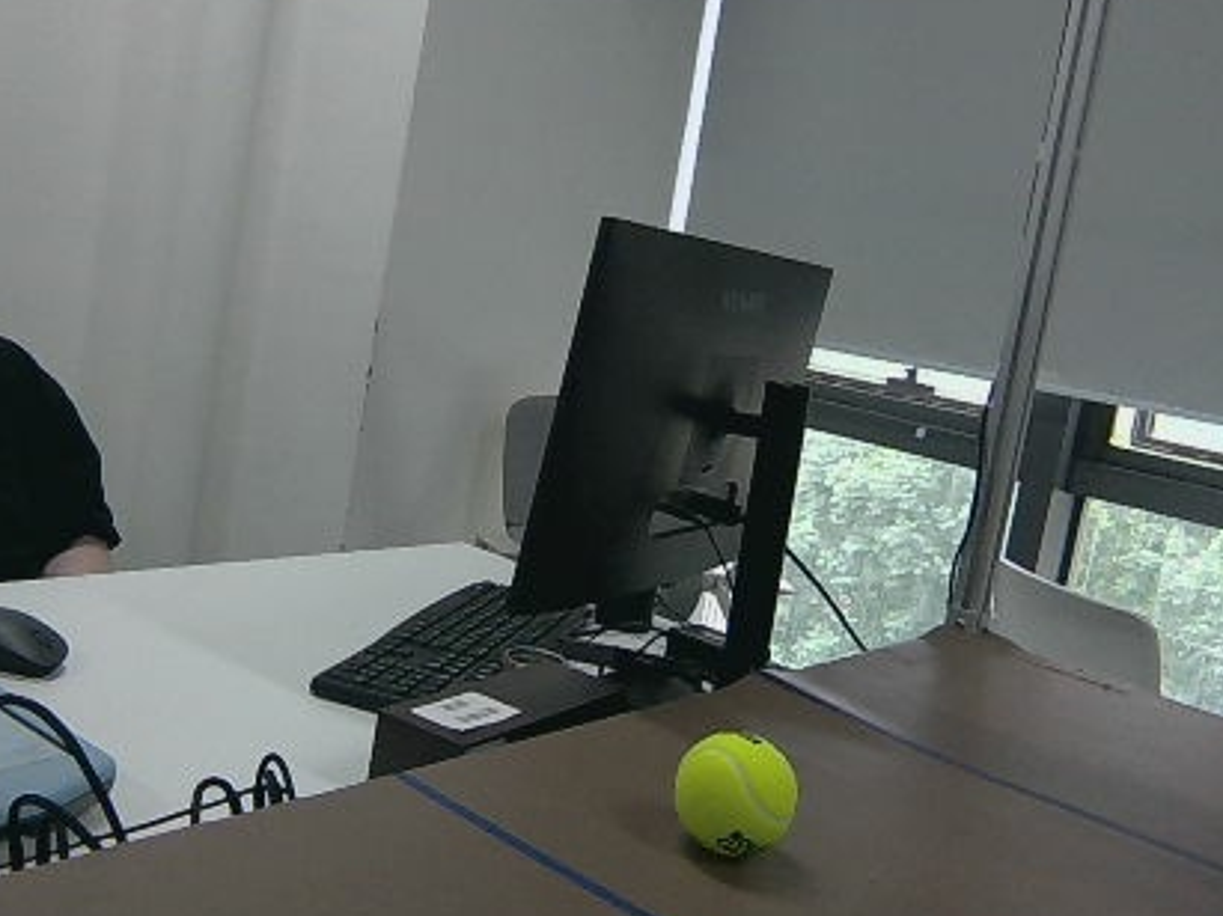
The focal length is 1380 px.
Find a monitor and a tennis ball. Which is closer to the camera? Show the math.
Monitor: pixel (665, 480), depth ≈ 122.1 cm
Tennis ball: pixel (736, 786), depth ≈ 75.8 cm
Compare the depths: 75.8 < 122.1
Closer: tennis ball
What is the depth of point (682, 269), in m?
1.16
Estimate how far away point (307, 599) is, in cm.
148.1
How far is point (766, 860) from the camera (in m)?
0.78
